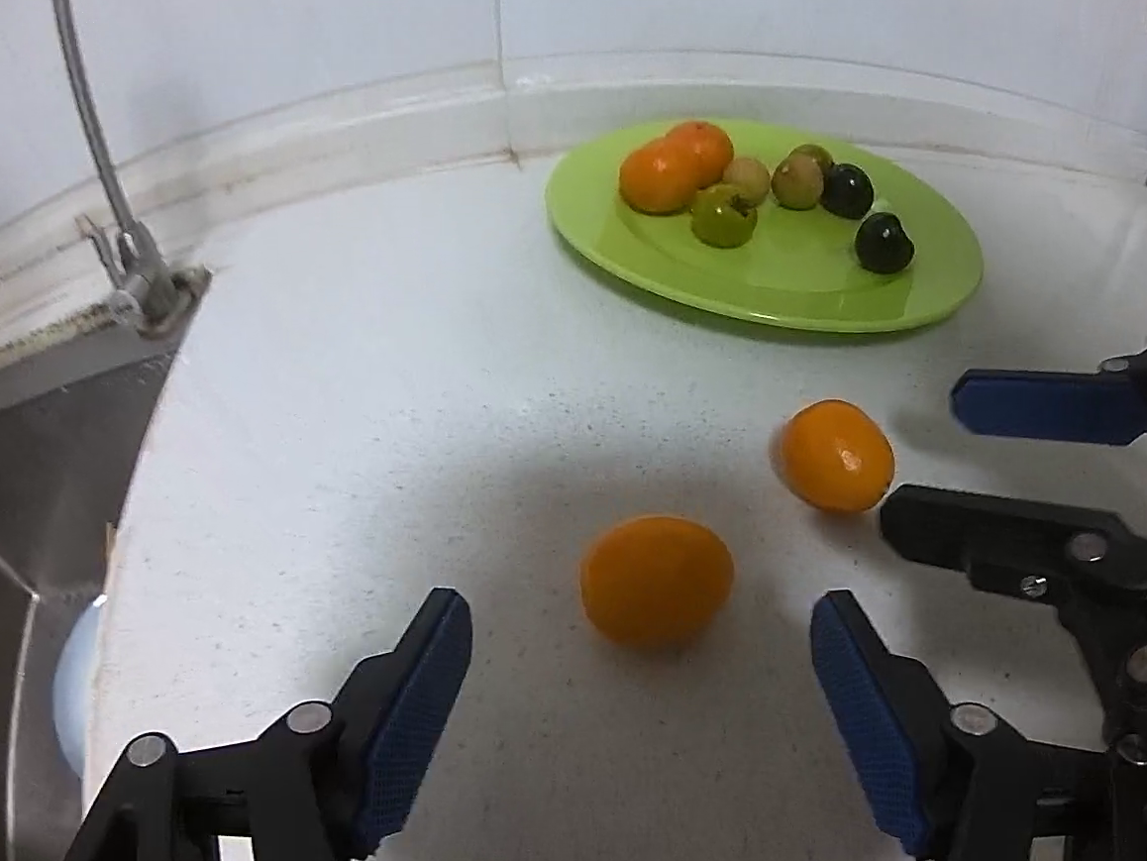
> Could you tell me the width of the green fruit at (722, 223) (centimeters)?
3 cm
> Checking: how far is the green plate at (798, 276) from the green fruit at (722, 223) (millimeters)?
41 mm
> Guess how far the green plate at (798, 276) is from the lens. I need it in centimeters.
26 cm
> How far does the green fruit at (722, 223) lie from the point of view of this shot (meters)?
0.26 m
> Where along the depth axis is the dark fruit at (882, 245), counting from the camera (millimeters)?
249 mm
